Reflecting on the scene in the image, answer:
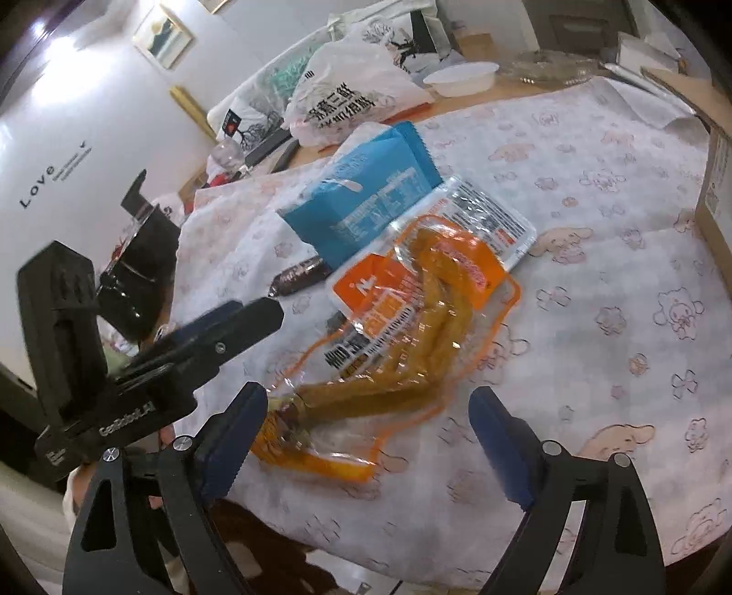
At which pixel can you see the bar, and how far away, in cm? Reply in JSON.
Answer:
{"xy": [300, 275], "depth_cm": 24.0}

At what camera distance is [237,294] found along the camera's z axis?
291mm

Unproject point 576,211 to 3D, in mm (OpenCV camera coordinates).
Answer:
(155, -74, 153)

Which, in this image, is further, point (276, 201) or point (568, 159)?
point (276, 201)

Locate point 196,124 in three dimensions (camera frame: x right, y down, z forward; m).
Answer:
(-1.359, -1.516, 1.594)

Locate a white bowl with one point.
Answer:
[462,76]

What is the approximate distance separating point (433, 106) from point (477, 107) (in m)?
0.091

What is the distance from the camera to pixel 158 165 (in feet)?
4.549

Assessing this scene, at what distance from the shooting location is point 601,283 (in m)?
0.123

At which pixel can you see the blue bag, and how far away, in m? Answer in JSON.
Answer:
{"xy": [366, 202], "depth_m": 0.152}

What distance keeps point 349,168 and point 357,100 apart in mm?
298

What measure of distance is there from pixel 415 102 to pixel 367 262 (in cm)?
36.8

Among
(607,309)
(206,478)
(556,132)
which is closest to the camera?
(206,478)

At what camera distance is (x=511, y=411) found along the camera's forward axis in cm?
12.0

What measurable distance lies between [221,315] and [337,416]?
0.118 metres

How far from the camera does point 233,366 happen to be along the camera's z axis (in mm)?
237

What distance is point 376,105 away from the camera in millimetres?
341

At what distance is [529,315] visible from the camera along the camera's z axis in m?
0.140

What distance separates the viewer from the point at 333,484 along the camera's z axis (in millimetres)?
140

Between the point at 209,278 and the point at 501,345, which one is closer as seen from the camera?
the point at 501,345
